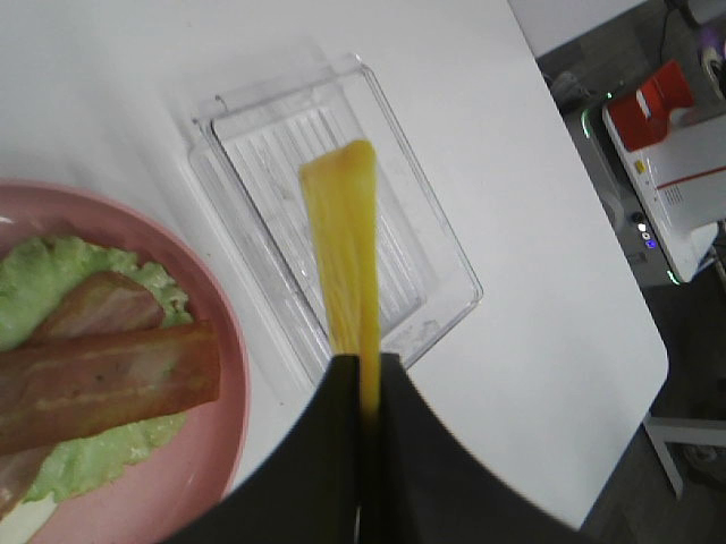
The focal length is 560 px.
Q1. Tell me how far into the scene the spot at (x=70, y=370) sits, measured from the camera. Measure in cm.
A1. around 25.0cm

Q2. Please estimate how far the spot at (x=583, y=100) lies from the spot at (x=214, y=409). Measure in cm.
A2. around 191.6cm

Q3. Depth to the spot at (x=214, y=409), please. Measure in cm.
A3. around 29.9cm

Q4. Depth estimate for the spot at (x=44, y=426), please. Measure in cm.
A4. around 24.0cm

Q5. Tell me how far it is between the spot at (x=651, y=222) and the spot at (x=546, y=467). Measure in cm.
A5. around 134.5cm

